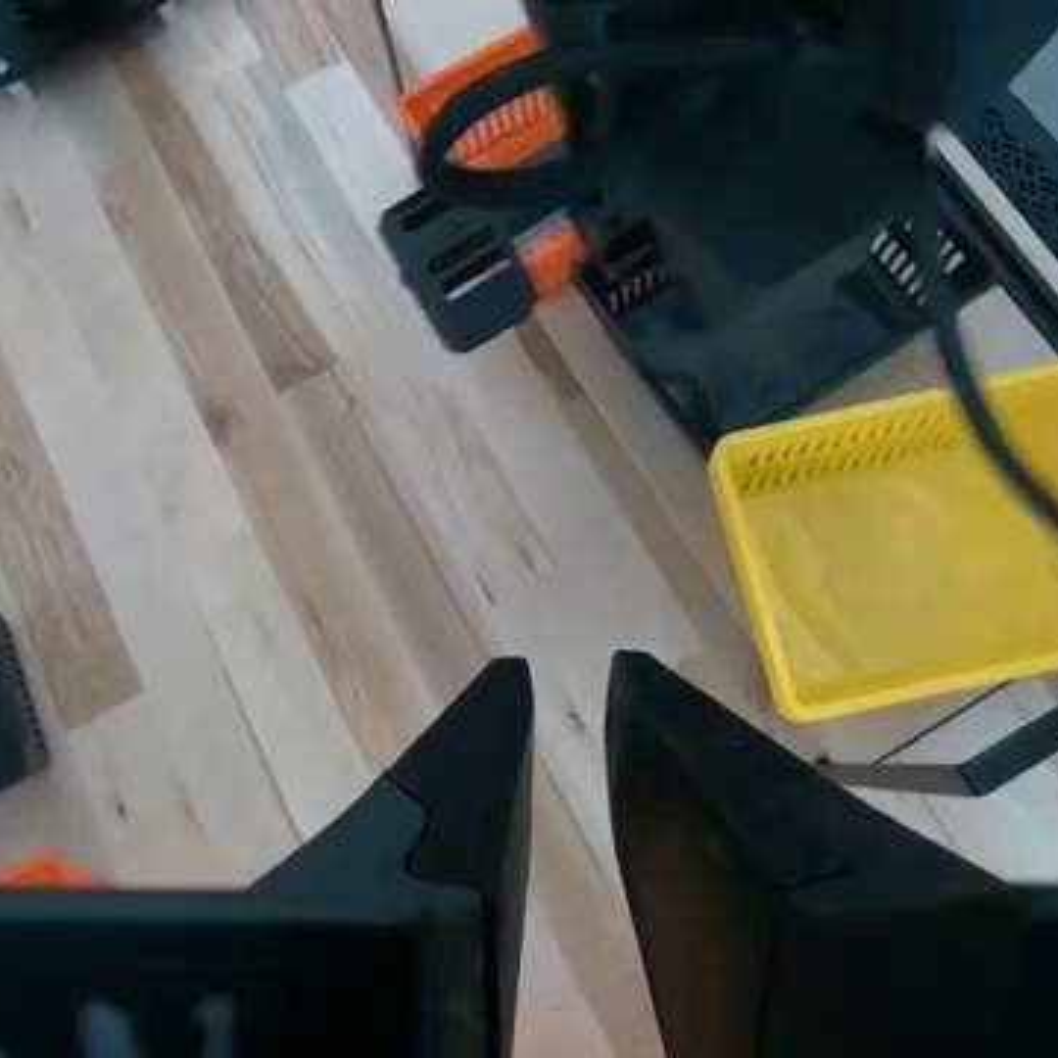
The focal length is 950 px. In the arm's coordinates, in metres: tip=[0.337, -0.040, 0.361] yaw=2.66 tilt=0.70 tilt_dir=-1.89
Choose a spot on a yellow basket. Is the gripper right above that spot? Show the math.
Yellow basket: pixel (938, 545)
Going straight down, the gripper lands at: (604, 814)
Offset right in the image ≈ 0.151 m
Offset up in the image ≈ 0.111 m
Image right, in the arm's axes = (cos(yaw), sin(yaw)) = (cos(2.66), sin(2.66)) = (-0.886, 0.463)
Image up, in the arm's axes = (-sin(yaw), cos(yaw)) = (-0.463, -0.886)
Move = offset right × image right + offset up × image up = 0.151 × (-0.886, 0.463) + 0.111 × (-0.463, -0.886) = (-0.185, -0.028) m
New position = tip + move = (0.337, -0.040) + (-0.185, -0.028) = (0.152, -0.068) m
Distance to move = √((-0.185)² + (-0.028)²) = 0.187 m
Lined up (within 0.02 m)? 0.187 ≥ 0.02, so no
